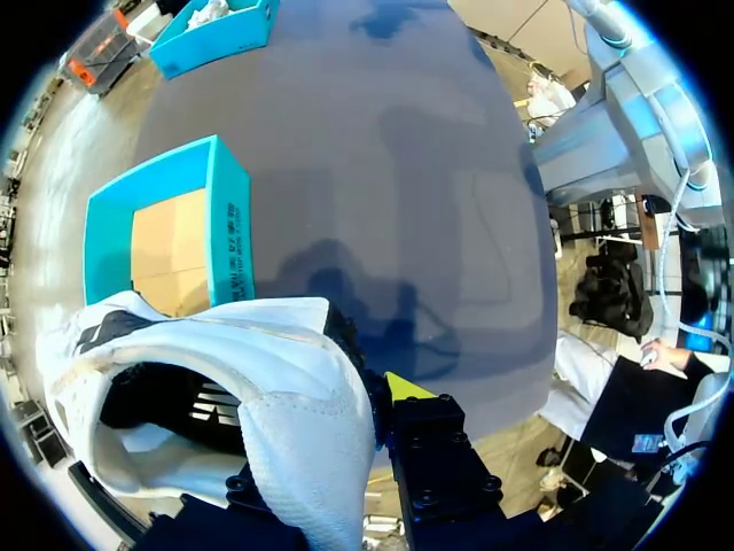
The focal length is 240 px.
<question>The point at (262, 232) is how far from the camera? Give it in centimetres. Just the number.</question>
<answer>36.3</answer>
<question>The point at (451, 378) is how far from the camera? Give it in centimetres. Just the number.</question>
<answer>41.4</answer>
<question>The blue box at (229, 229) is how far from the camera? Give it in centimetres. Just the number.</question>
<answer>27.8</answer>
<question>The point at (166, 220) is how far from the camera? Give it in centimetres. Just the number.</question>
<answer>33.1</answer>
<question>The point at (314, 178) is how far from the camera? Give it in centimetres. Just the number.</question>
<answer>37.4</answer>
